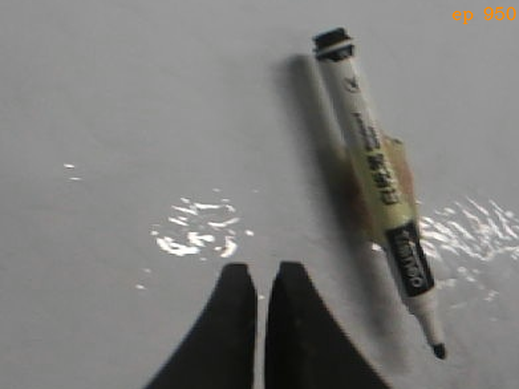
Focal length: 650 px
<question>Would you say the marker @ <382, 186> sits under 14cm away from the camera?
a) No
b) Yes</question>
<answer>a)</answer>
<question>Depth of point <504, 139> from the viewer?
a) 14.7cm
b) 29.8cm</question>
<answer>b)</answer>
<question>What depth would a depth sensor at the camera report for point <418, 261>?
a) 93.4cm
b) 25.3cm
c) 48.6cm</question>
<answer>b)</answer>
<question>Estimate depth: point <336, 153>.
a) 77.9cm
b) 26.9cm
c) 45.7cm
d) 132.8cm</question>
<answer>b)</answer>
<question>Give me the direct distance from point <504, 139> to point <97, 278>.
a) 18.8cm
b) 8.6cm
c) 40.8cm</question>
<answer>a)</answer>
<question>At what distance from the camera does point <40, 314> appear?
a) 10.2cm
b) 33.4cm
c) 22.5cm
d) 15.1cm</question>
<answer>c)</answer>
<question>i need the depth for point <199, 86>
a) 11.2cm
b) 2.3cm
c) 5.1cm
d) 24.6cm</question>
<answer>d)</answer>
